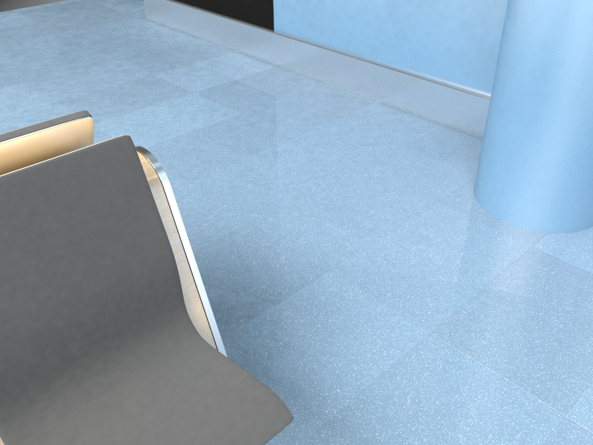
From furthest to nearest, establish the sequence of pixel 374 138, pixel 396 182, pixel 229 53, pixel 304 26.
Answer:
pixel 229 53 → pixel 304 26 → pixel 374 138 → pixel 396 182

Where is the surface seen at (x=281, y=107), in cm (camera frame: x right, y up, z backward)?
(-10, 74, -377)

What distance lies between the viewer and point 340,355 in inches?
78.6

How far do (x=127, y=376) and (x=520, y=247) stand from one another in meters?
1.75

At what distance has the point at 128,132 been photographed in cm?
347

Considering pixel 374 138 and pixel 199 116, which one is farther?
pixel 199 116

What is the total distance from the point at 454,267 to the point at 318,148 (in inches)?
46.9

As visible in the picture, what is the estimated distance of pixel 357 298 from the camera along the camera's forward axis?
2231mm

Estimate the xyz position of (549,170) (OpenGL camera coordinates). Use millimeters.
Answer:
(1048, 215, -2422)

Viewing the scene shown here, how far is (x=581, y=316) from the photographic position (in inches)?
84.1

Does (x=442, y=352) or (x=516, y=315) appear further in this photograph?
(x=516, y=315)

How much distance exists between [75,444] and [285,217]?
5.13 ft

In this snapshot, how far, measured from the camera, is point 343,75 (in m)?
3.97

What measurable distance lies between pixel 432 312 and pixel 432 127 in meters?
1.64

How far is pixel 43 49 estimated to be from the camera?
4777mm

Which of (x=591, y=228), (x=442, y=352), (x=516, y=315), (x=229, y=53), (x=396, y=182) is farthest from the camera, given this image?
(x=229, y=53)

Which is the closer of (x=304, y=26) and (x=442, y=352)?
(x=442, y=352)

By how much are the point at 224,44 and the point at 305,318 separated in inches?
129

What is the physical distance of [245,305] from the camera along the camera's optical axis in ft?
7.25

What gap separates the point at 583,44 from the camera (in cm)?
213

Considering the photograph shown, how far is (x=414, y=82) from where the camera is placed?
3.55 m

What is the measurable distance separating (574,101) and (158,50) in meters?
3.44

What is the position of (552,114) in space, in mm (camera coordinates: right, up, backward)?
(1010, 426, -2306)
